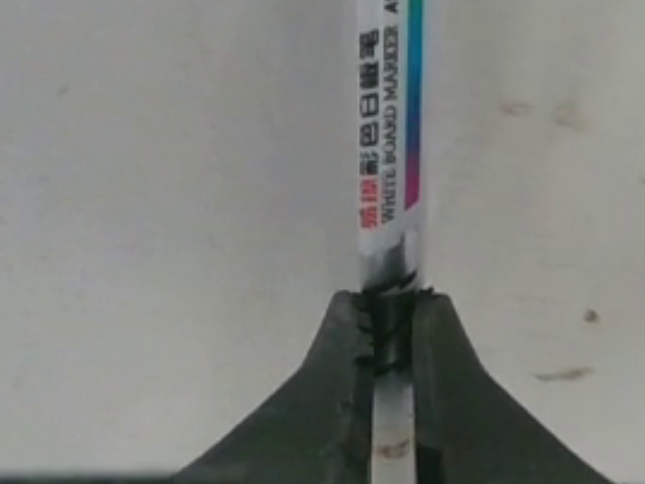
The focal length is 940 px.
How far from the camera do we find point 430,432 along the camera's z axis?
8.9 cm

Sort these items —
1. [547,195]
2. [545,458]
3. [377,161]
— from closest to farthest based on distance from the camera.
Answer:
[545,458], [377,161], [547,195]

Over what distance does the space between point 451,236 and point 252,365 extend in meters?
0.050

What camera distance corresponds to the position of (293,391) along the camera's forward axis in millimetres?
101

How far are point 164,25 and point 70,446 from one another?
0.287 feet

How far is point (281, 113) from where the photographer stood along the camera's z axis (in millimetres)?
174

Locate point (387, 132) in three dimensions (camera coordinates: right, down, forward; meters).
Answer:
(0.009, -0.015, 0.130)

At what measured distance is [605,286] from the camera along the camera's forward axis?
0.215m

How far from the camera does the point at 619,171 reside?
7.93 inches

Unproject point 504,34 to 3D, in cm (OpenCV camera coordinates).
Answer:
(3.6, -4.1, 17.9)

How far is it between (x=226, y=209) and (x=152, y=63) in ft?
0.104

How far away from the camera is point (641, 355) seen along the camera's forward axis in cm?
22.8

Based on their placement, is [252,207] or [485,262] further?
[485,262]

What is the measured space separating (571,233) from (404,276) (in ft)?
0.261

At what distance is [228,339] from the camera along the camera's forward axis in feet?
0.632

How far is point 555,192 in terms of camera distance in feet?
0.654

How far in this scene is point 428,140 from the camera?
18.5 cm

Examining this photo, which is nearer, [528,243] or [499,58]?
[499,58]

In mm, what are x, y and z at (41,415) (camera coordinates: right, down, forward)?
(-54, 34, 189)

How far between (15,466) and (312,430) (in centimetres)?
12.1

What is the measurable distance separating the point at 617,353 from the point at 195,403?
0.336 feet

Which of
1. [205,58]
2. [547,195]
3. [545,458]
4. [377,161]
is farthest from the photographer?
[547,195]

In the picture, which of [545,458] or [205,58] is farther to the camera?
[205,58]
